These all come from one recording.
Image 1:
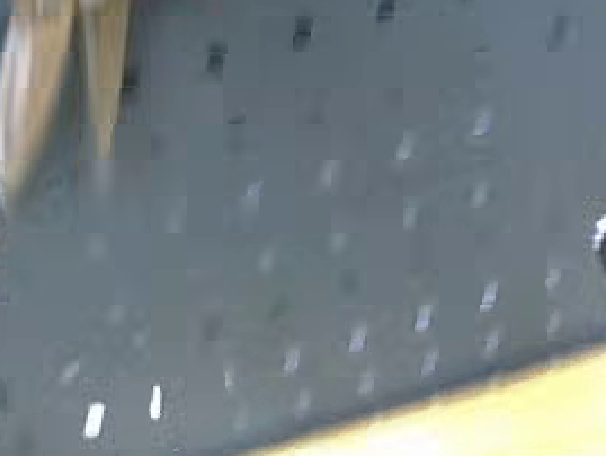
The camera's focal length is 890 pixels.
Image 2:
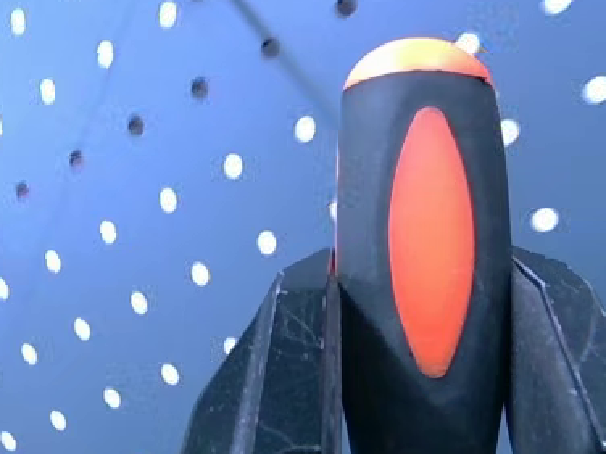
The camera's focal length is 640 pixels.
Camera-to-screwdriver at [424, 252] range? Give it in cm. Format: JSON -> {"answer_cm": 8.0}
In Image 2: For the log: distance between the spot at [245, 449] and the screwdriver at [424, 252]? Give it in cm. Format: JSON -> {"answer_cm": 3.3}
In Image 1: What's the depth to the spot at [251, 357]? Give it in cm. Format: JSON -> {"answer_cm": 31.3}
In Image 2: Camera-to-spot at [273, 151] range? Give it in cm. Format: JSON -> {"answer_cm": 17.7}
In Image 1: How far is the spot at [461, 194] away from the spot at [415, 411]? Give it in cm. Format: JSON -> {"answer_cm": 7.4}
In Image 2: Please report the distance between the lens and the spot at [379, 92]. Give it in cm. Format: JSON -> {"answer_cm": 8.5}
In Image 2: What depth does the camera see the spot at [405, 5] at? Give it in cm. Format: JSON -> {"answer_cm": 15.9}
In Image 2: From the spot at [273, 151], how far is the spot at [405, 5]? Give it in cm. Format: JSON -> {"answer_cm": 5.2}
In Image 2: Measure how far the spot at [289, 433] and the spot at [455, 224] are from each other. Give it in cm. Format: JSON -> {"answer_cm": 3.4}
